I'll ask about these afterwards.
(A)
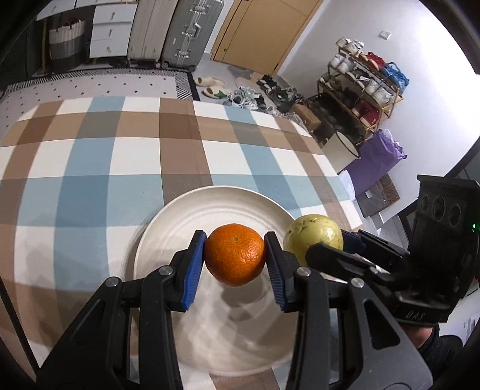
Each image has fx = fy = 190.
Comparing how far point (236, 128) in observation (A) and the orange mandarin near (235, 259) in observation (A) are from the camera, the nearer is the orange mandarin near (235, 259) in observation (A).
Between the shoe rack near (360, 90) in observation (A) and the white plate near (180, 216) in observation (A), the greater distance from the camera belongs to the shoe rack.
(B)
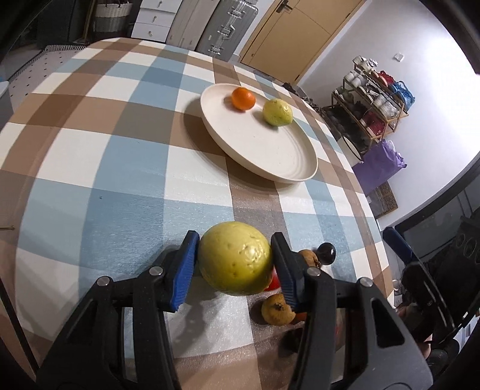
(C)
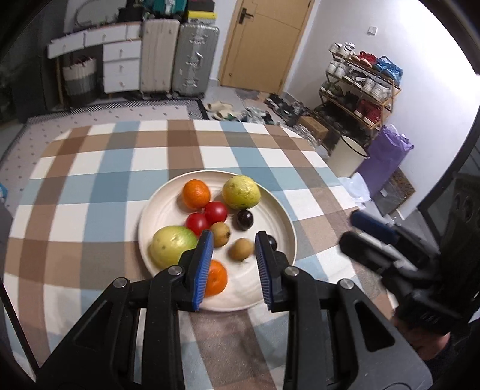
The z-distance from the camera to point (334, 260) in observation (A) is eleven centimetres.
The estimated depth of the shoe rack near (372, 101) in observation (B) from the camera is one hundred four centimetres.
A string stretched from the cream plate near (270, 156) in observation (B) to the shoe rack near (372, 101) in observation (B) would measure one hundred forty-six centimetres.
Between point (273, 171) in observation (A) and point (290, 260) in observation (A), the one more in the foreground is point (290, 260) in observation (A).
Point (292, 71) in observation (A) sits one hundred eighty-six centimetres from the camera.
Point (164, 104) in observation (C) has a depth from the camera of one hundred forty-six centimetres.
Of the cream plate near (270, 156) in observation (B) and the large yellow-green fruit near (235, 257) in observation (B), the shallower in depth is the large yellow-green fruit.
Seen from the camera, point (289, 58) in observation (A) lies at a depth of one hundred eighty-two centimetres.
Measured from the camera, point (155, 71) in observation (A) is one hundred twenty-five centimetres away.
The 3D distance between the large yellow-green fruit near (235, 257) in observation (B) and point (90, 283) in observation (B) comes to ten centimetres.
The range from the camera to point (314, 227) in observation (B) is twenty-two centimetres.
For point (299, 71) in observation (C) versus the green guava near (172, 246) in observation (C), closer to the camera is the green guava near (172, 246) in observation (C).
